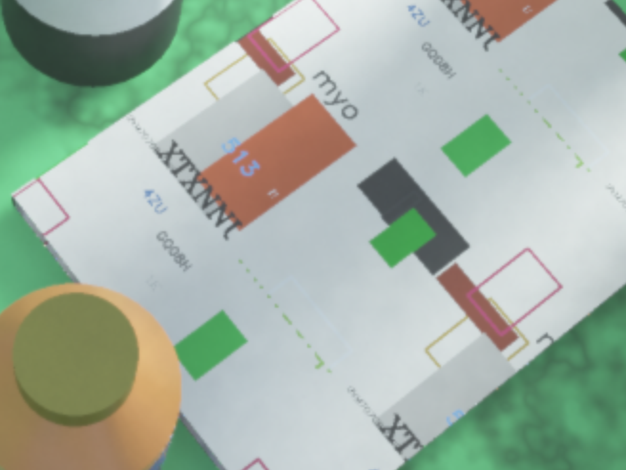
distance the book at [390, 199] and the spot at [575, 354]
Use cm. Number only.
7.7
farther from camera: the spot at [155, 383] or the spot at [109, 199]?
spot at [109, 199]
Please compute the straight-line distance between the spot at [109, 199] and the spot at [155, 383]. Use cm. Number only.
11.2
What's the range from the camera to the book at [390, 199], in cm? Number only.
51.7
Please tell me the depth of the spot at [575, 354] as seen from the camera. Use cm. Number only.
52.0
